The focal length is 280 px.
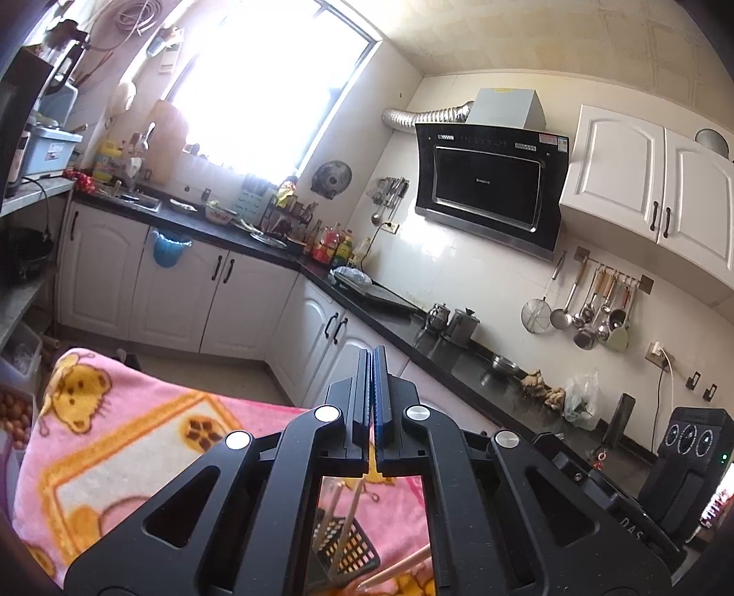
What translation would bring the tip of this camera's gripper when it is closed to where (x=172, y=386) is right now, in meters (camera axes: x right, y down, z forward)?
(-0.387, 0.153, 0.315)

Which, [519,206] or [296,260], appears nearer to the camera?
[519,206]

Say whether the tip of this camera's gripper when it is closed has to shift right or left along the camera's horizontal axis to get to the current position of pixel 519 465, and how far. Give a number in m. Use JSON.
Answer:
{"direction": "right", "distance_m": 0.038}

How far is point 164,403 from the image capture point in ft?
1.287

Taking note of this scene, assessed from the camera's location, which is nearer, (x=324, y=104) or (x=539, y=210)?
(x=539, y=210)

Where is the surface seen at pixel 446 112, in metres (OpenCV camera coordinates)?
(0.523, -1.180, 1.528)

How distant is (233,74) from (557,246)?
2.149m

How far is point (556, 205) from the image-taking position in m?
0.981

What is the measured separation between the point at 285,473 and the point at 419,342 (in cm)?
99.0

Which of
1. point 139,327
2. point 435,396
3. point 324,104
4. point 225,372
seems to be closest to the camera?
point 435,396

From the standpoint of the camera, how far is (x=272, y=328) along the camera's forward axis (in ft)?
5.001

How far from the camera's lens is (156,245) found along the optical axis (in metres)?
0.912

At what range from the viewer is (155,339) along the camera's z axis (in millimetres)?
1109

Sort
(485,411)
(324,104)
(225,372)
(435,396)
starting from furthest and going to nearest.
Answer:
1. (324,104)
2. (225,372)
3. (435,396)
4. (485,411)

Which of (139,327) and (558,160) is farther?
(139,327)

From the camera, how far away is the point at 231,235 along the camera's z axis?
130.1cm

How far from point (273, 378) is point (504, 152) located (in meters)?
1.682

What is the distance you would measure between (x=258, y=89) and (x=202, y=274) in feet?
4.298

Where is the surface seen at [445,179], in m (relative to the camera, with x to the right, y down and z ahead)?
(0.439, -0.628, 1.445)

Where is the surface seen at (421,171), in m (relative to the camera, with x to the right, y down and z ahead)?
(0.329, -0.723, 1.561)

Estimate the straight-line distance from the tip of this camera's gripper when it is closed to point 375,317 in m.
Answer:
0.955

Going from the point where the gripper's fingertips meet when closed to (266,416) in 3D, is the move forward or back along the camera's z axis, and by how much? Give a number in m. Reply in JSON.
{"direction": "forward", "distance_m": 0.396}

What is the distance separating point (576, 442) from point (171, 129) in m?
2.332

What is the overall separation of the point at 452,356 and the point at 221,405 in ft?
2.709

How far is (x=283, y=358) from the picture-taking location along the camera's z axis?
4.786ft

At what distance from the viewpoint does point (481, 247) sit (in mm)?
1415

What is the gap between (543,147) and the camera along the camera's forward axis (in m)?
0.909
